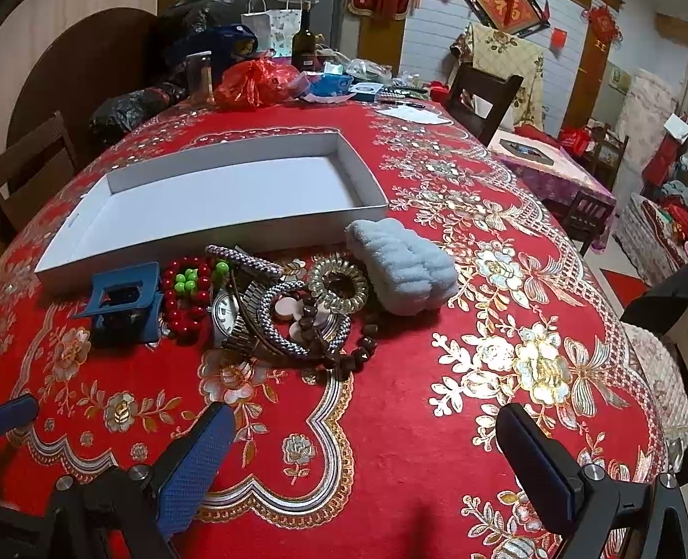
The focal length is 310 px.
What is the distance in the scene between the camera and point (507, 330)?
0.648 ft

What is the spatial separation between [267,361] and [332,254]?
105mm

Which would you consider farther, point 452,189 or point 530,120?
point 530,120

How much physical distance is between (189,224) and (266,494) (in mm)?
249

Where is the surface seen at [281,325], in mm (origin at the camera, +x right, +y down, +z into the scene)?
(-40, 29, 193)

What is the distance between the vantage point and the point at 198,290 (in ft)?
0.59

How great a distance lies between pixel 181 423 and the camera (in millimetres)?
140

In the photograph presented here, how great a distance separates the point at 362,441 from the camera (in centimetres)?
14.1

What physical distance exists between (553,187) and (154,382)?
6.732 feet

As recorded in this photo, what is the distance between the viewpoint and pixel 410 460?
5.26 inches

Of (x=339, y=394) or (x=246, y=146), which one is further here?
(x=246, y=146)

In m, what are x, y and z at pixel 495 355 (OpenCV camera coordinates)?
(0.099, 0.048, 0.181)

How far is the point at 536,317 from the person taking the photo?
0.21 m

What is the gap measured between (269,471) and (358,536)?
0.05 metres

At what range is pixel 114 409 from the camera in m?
0.14

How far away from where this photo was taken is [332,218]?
23.4cm

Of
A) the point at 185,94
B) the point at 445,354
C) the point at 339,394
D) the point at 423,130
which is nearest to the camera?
the point at 339,394

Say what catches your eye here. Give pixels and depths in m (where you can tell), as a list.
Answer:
- empty white box (218,197): 0.312 m
- red floral tablecloth (398,463): 0.132 m
- clear coil tie (338,285)
- pale blue scrunchie (404,267): 0.185 m
- watch (225,312): 0.172 m
